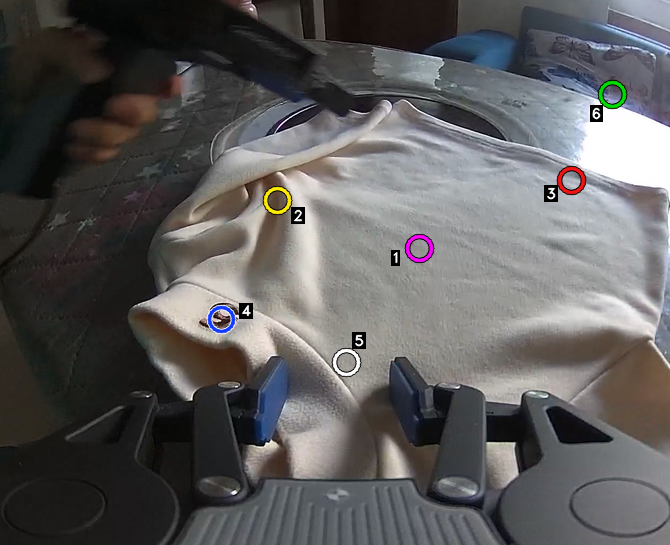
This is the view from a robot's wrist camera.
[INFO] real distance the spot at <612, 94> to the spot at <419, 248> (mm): 1637
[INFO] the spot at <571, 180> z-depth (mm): 284
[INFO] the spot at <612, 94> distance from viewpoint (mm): 1239
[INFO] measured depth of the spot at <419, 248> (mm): 231
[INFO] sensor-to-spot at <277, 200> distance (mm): 261
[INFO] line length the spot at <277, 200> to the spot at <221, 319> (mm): 124
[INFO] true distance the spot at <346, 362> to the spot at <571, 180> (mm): 246
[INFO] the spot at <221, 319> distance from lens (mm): 156
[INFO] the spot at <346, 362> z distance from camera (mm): 173
